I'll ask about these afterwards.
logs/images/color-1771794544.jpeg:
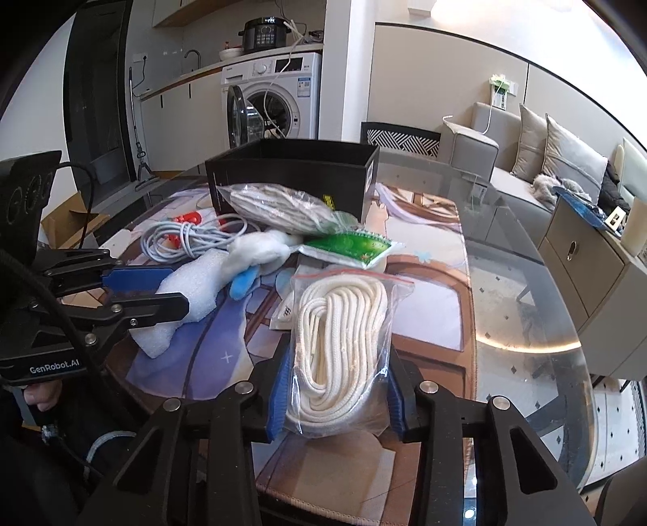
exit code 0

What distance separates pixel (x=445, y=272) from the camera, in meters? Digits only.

0.211

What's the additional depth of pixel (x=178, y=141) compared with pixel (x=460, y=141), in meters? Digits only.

0.730

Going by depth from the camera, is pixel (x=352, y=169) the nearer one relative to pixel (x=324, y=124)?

yes

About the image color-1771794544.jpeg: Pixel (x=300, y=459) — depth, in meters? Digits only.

0.099

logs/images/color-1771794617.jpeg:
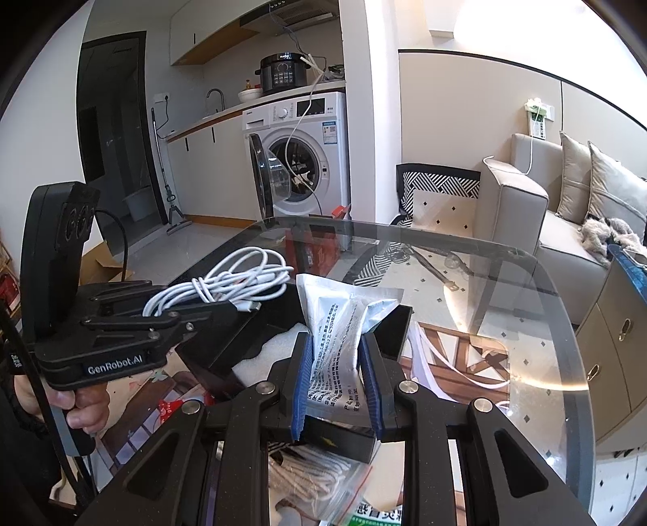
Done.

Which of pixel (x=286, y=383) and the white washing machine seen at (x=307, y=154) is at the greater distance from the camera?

white washing machine seen at (x=307, y=154)

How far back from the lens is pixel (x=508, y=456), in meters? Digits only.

0.045

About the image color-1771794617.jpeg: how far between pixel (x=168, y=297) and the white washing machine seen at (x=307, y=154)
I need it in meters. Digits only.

1.125

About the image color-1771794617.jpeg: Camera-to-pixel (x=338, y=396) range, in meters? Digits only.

0.108

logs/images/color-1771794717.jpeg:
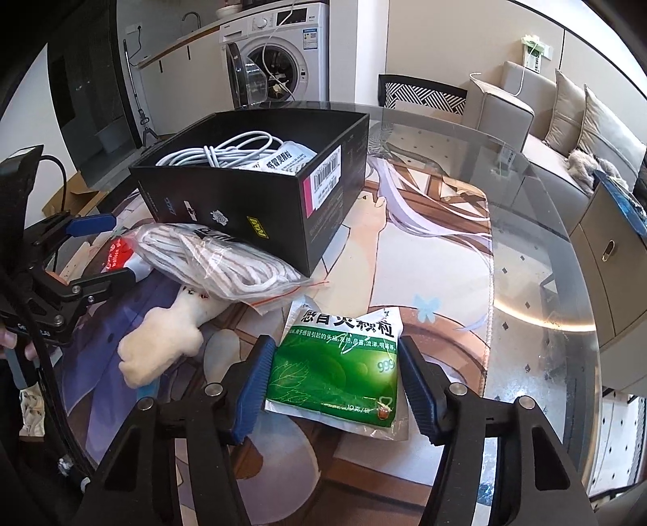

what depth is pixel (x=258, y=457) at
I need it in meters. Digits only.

0.096

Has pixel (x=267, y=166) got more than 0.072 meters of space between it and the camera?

yes

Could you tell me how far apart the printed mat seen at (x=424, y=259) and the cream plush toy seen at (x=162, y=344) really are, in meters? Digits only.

0.169

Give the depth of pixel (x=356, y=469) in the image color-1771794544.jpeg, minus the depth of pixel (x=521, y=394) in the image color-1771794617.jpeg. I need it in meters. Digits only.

-0.089

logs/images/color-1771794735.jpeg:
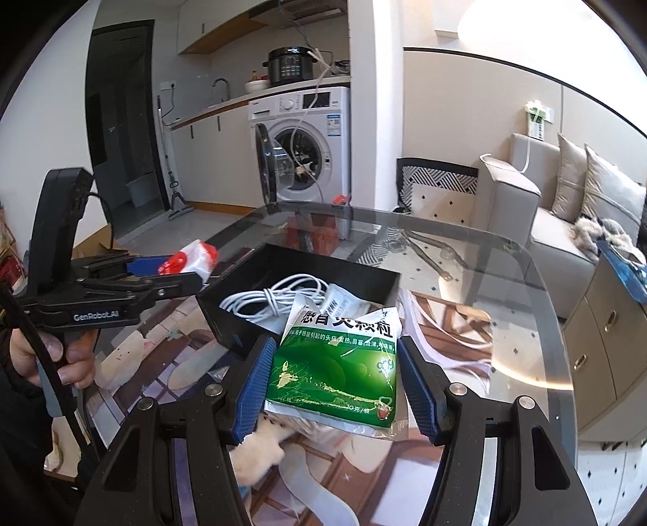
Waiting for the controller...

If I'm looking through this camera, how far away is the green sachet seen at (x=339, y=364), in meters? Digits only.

0.100

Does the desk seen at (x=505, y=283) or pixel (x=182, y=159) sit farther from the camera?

pixel (x=182, y=159)

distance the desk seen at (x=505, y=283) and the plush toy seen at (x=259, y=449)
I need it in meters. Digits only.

0.415

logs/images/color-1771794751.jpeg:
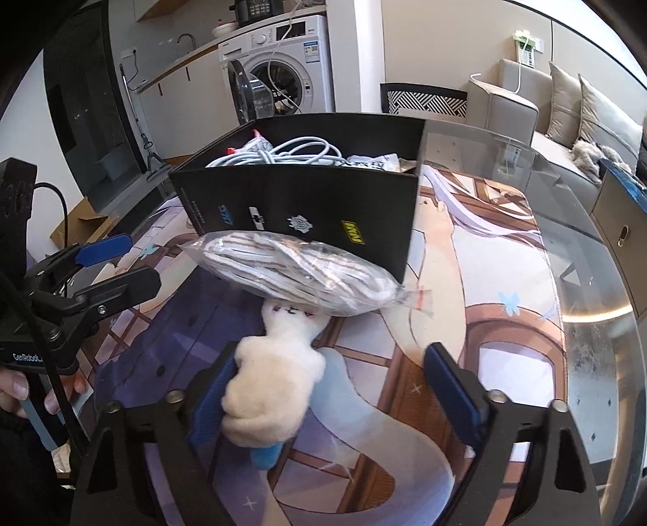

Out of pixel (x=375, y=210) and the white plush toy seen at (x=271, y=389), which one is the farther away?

pixel (x=375, y=210)

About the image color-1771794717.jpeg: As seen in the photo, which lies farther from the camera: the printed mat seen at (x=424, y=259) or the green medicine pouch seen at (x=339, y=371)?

printed mat

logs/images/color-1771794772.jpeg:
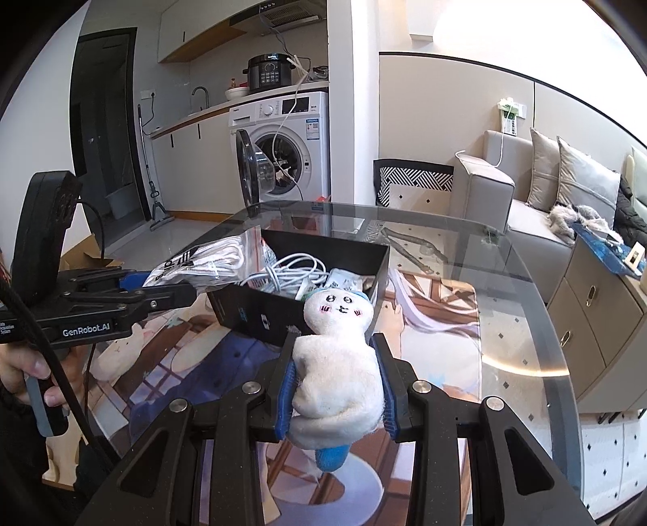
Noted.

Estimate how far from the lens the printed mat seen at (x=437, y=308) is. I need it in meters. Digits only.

0.292

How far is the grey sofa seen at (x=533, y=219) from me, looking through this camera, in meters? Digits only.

0.846

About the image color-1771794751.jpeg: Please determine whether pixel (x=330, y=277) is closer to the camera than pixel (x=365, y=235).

yes

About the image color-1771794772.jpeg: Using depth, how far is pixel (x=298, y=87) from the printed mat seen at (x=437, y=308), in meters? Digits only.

1.264

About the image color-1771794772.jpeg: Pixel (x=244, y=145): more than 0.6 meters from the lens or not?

yes

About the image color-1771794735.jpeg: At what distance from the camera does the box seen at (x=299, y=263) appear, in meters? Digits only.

0.296

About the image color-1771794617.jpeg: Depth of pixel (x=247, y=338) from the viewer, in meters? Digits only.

0.263

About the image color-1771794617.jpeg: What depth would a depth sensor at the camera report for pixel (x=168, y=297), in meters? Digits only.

0.154

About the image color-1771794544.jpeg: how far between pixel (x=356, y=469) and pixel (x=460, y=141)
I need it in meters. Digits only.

0.992

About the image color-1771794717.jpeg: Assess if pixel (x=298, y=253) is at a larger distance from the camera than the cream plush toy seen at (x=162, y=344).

yes

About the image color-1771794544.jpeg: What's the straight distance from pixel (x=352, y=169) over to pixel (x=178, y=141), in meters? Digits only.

2.061

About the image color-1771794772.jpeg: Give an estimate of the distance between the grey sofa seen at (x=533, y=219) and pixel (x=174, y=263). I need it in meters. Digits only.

1.272

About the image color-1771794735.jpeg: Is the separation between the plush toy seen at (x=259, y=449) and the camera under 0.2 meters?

yes

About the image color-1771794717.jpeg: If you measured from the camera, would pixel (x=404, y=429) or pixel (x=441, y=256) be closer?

pixel (x=404, y=429)

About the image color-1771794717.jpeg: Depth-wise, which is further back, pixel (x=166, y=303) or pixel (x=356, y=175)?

pixel (x=356, y=175)

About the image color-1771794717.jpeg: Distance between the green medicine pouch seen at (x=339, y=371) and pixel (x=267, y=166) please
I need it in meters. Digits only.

0.149

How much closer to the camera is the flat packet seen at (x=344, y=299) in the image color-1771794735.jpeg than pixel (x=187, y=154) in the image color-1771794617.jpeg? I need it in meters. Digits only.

1.315

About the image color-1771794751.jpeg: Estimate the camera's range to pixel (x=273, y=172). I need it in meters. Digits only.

0.120

